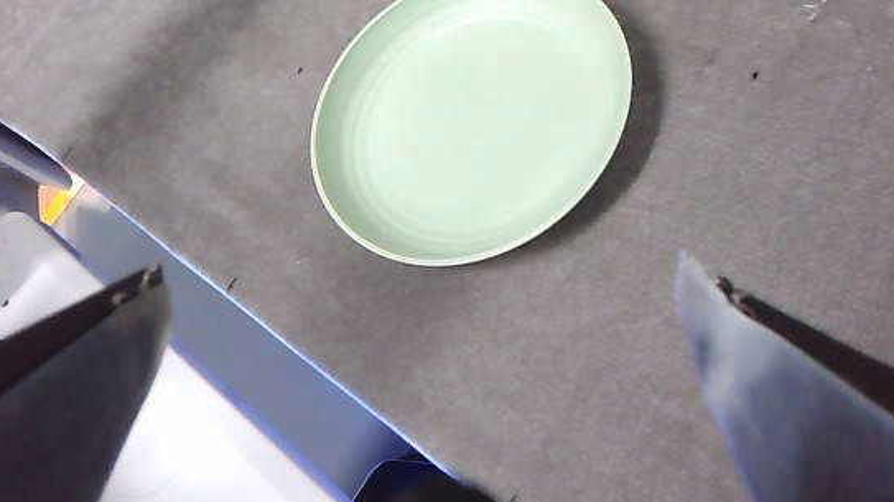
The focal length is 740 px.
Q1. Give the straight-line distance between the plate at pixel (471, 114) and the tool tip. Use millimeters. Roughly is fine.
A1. ~322 mm

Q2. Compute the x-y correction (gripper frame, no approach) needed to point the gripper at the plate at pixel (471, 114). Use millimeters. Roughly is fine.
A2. right by 26 mm / down by 75 mm

